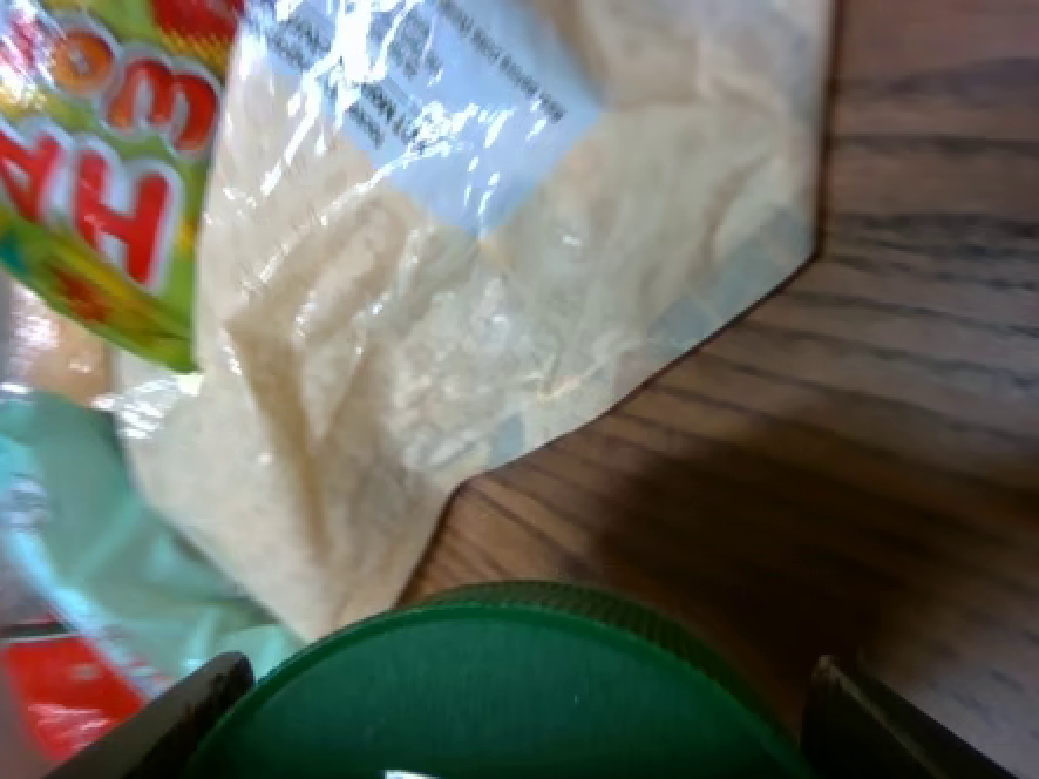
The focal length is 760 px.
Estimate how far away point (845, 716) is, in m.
0.080
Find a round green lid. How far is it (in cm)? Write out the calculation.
Location: (517, 714)
Edges: (228, 714), (765, 714)
Apparent size = 765 − 228 = 537 px
Real size ≈ 5.3 cm
Distance = focal length × real size / apparent size = 760 × 5.3 / 537 = 7.5 cm
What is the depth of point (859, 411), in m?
0.124
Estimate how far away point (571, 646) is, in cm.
7.2
